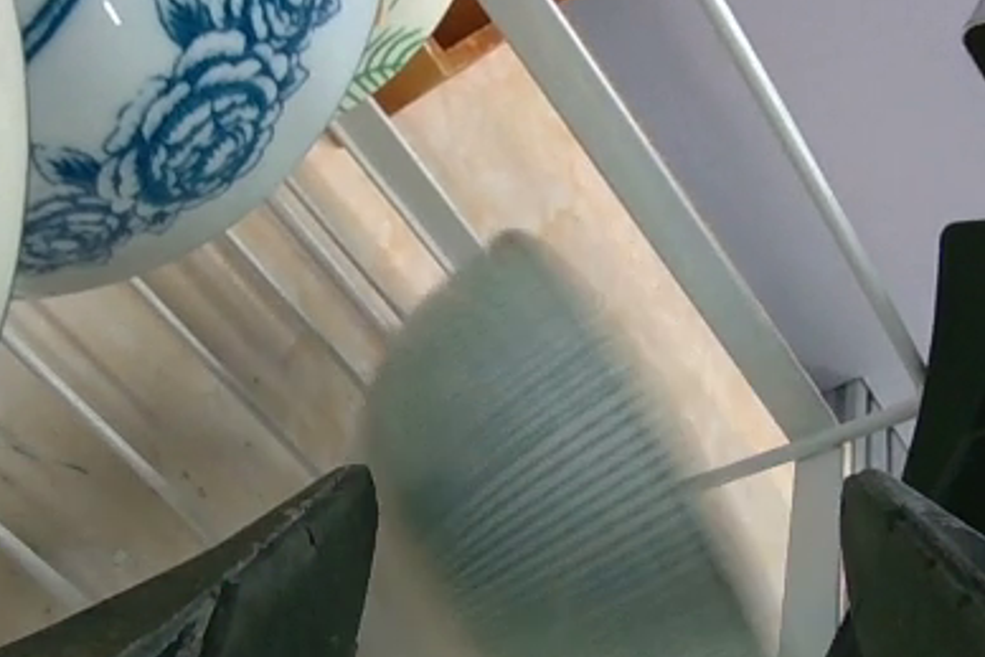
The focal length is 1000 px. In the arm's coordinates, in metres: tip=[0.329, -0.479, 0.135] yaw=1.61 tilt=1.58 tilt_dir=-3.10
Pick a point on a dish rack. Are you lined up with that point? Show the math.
Dish rack: at (186, 435)
Going straight down, the gripper lands at: (589, 503)
Error right in the picture ~ -0.019 m
Error up in the picture ~ 0.056 m
Picture right, in the arm's axes = (cos(yaw), sin(yaw)) = (cos(1.61), sin(1.61)) = (-0.039, 0.999)
Picture up, in the arm's axes = (-sin(yaw), cos(yaw)) = (-0.999, -0.039)
Move = error right * picture right + error up * picture up = -0.019 * (-0.039, 0.999) + 0.056 * (-0.999, -0.039) = (-0.055, -0.021) m
New position = tip + move = (0.329, -0.479) + (-0.055, -0.021) = (0.274, -0.500) m
Distance to move = sqrt((-0.055)**2 + (-0.021)**2) = 0.059 m
Lined up (within 0.02 m)? 0.059 >= 0.02, so no
